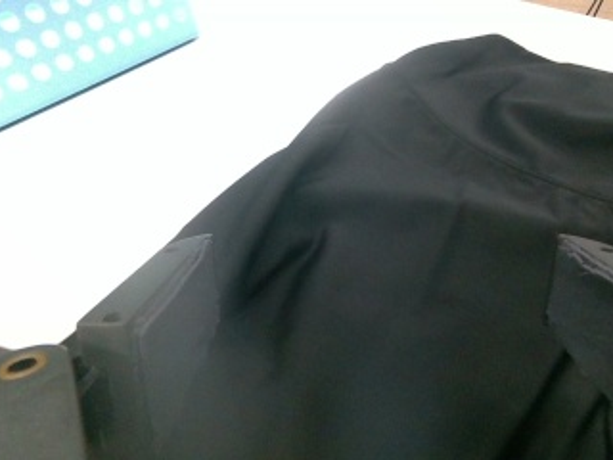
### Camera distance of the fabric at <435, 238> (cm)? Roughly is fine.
18

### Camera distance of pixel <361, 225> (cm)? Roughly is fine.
19

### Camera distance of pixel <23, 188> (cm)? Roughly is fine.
24

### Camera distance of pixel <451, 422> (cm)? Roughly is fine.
13

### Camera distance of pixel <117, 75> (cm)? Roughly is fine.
31

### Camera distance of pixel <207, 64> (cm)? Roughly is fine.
31

